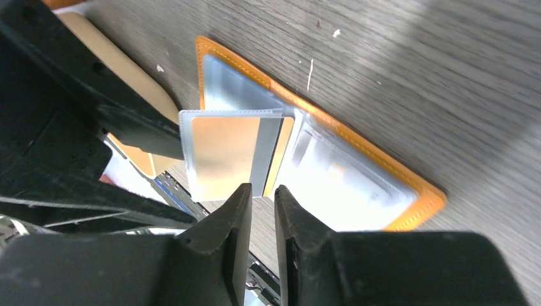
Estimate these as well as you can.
how much distance between gripper fingers and the orange wallet near (429, 203)
In mm, please. -> ~80 mm
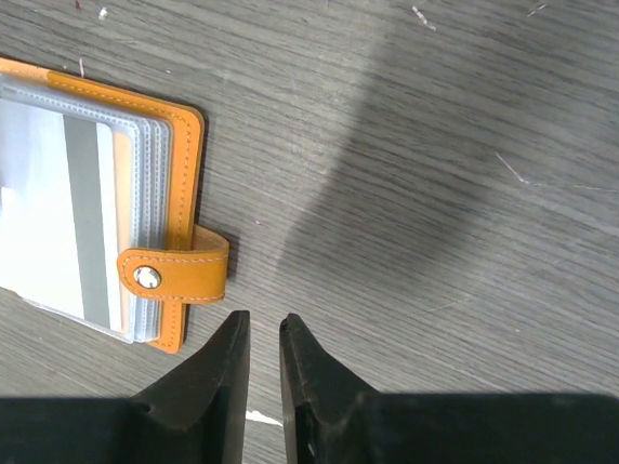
how much distance between gripper fingers and the wallet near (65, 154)
In mm, please. -> ~88 mm
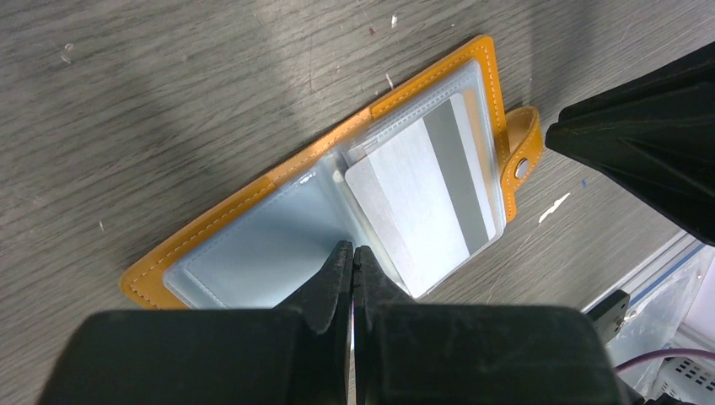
how much distance between gripper fingers and the wallet near (400, 185)
In mm, please. -> ~33 mm
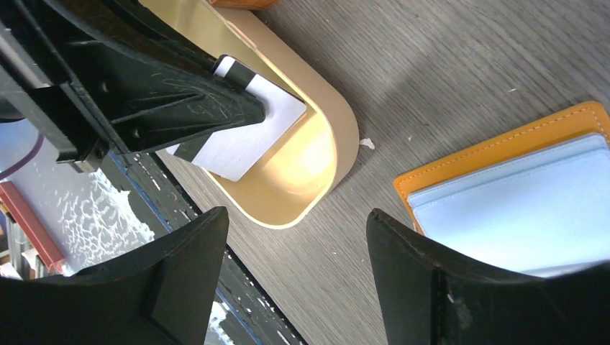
how much distance between gripper fingers and the orange wallet
In mm, please. -> ~136 mm
